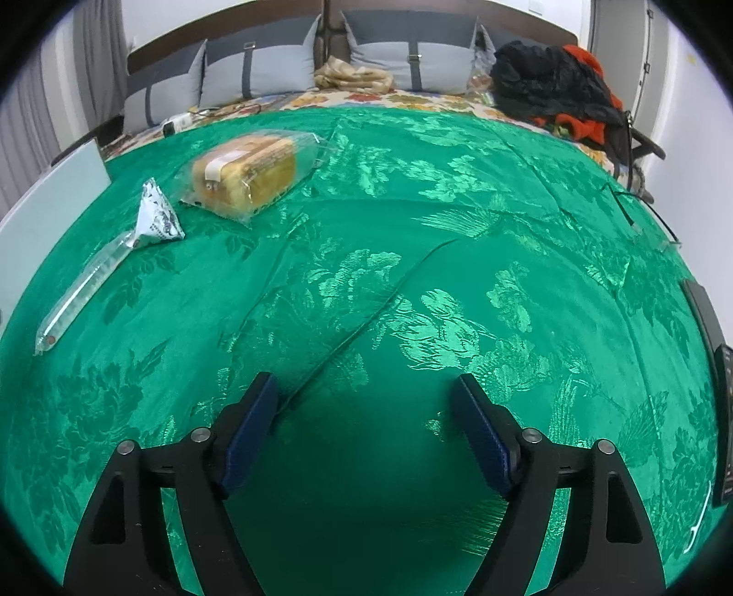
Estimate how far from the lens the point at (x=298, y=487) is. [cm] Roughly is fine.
About 9 cm from the camera.

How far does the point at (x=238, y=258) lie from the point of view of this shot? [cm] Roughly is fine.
Roughly 18 cm from the viewpoint.

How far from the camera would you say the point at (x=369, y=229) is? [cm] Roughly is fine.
It's roughly 19 cm from the lens.

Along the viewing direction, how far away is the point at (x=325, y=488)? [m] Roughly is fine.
About 0.10 m.

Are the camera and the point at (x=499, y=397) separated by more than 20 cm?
Nope

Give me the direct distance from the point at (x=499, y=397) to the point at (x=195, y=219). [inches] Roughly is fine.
10 in or so.

